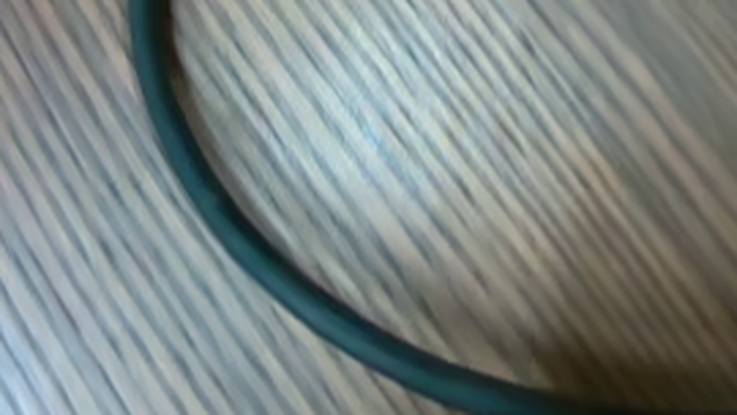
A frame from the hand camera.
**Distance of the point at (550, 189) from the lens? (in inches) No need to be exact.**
4

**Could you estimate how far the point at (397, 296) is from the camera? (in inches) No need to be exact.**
4

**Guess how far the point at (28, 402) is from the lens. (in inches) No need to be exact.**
4

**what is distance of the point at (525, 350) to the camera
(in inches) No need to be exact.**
4

